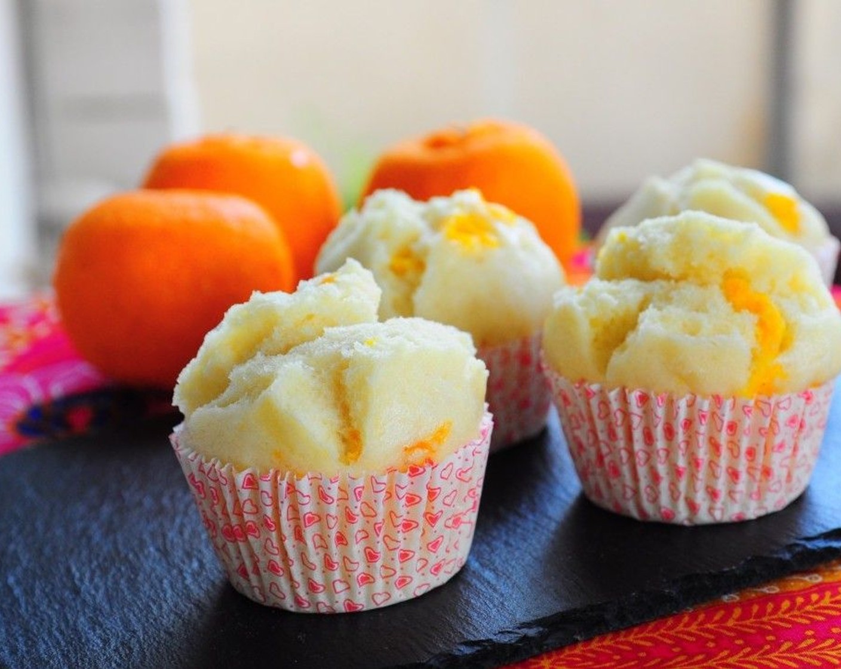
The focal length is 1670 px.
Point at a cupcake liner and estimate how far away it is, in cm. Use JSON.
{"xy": [340, 529], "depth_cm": 34.2}
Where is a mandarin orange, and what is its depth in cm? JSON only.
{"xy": [162, 276], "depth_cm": 46.8}
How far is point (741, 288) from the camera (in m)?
0.36
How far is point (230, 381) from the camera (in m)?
0.34
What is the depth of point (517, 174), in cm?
51.2
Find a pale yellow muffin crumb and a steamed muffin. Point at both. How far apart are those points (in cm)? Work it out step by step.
Pale yellow muffin crumb: pixel (331, 384), depth ≈ 33.6 cm
Steamed muffin: pixel (334, 447), depth ≈ 33.3 cm
Difference in the image plane ≈ 1.2 cm
Depth difference = 33.6 − 33.3 = 0.3 cm
Distance = √(difference in the image plane² + depth difference²) = √(1.2² + 0.3²) = 1.2 cm
